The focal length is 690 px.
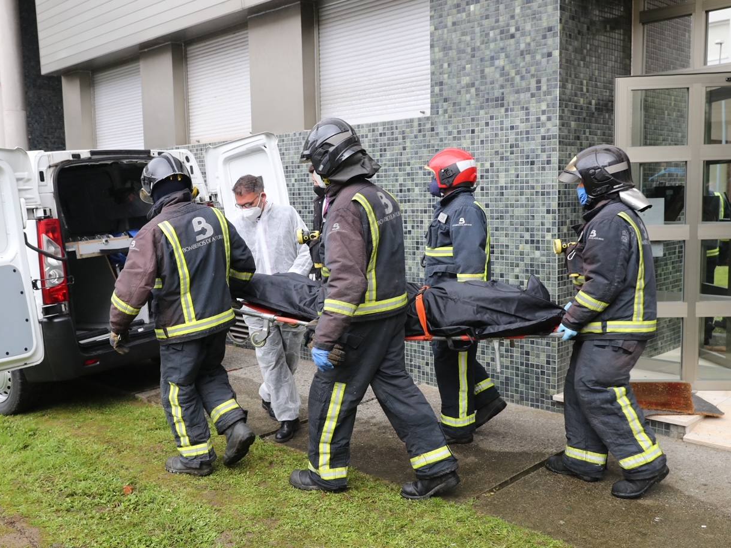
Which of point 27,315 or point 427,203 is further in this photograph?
point 427,203

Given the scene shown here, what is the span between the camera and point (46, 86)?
13.8 metres

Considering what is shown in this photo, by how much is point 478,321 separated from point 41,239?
3281mm

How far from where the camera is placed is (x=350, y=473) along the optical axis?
426 cm

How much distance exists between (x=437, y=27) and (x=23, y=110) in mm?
8550

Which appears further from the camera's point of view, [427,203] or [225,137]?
[225,137]

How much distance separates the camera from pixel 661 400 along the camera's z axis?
4929 mm

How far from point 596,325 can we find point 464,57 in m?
2.69

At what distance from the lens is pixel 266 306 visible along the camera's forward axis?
4.32 m

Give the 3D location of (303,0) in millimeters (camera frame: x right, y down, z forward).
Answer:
(-651, -2855, 7220)

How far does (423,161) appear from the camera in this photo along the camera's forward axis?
597 centimetres

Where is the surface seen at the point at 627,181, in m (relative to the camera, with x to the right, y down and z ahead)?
(1.48, -0.52, 3.94)

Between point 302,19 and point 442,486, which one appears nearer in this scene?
point 442,486

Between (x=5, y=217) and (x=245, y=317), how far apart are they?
182 centimetres

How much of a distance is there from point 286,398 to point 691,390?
3043 mm

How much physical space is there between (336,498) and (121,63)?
28.7 ft

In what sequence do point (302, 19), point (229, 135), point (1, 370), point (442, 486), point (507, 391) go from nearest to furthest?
1. point (442, 486)
2. point (1, 370)
3. point (507, 391)
4. point (302, 19)
5. point (229, 135)

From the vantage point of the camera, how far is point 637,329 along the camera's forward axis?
3840mm

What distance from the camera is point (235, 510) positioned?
3.78 meters

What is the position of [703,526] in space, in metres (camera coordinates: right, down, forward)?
(1.70, 1.27, 3.54)

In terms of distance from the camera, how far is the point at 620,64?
5.57 meters

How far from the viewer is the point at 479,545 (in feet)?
10.9

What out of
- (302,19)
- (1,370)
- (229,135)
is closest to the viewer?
(1,370)
